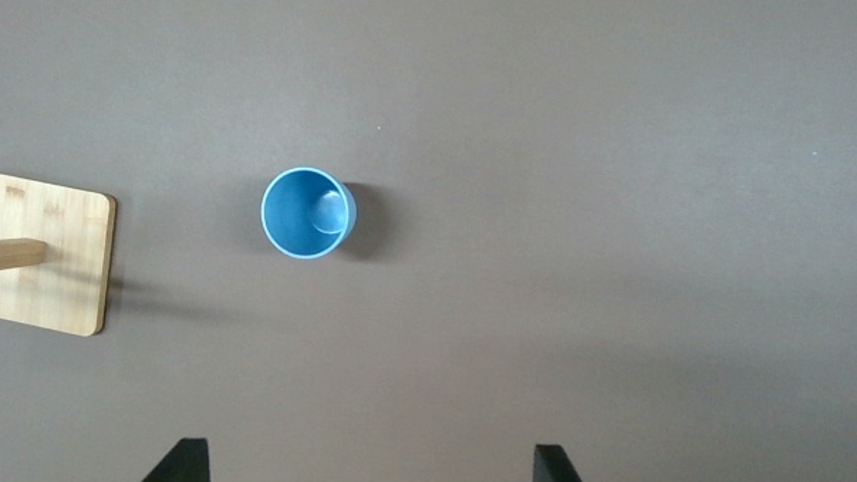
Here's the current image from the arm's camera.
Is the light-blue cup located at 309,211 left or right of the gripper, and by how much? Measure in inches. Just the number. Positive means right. -3.7
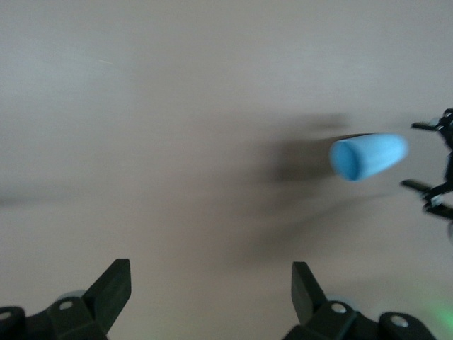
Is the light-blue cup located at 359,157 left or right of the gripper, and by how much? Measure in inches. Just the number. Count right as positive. 8.3
